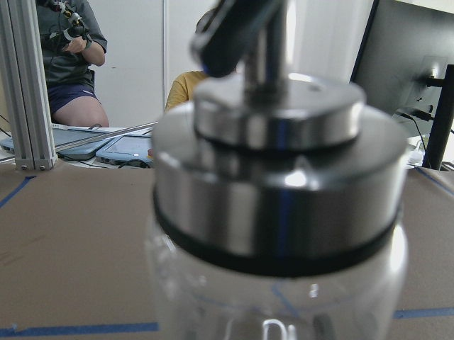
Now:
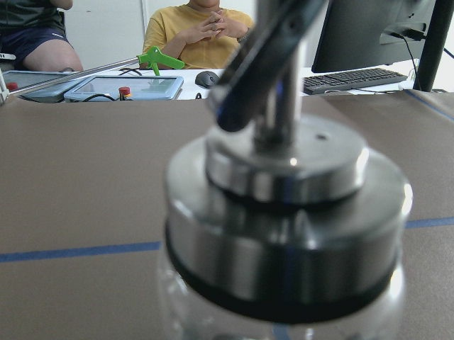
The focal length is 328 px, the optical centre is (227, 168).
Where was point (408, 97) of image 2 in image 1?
[419, 175]
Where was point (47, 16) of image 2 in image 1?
[79, 74]
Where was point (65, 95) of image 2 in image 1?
[97, 153]
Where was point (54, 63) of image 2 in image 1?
[83, 118]
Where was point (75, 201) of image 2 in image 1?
[129, 274]
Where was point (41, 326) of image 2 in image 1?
out of view
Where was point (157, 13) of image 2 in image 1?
[181, 76]
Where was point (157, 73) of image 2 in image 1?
hidden
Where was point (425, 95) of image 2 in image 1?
[436, 174]
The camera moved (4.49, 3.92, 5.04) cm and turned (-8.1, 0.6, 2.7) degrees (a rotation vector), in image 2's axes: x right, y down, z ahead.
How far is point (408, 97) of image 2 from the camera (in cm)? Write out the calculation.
Match in image 1: (419, 175)
Lens distortion: small
Without the rotation = (419, 175) rotated by (8.1, -0.6, -2.7) degrees = (415, 120)
Parallax in y = 120 - 97 = 23 px
Pixels from centre = 120 - 168 = -48 px
Depth = (focal length · move down - pixels from centre · move ahead) / parallax = (328 · 3.92 - (-48) · 5.04) / 23 = (1285.76 - (-241.92)) / 23 = 1527.68 / 23 = 66.4 cm
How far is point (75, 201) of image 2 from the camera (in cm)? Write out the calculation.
Match in image 1: (129, 274)
Lens distortion: small
Without the rotation = (129, 274) rotated by (8.1, -0.6, -2.7) degrees = (133, 229)
Parallax in x = 133 - 75 = 58 px
Pixels from centre = 133 - 227 = -94 px
Depth = (focal length · move right - pixels from centre · move ahead) / parallax = (328 · 4.49 - (-94) · 5.04) / 58 = (1472.72 - (-473.76)) / 58 = 1946.48 / 58 = 33.6 cm
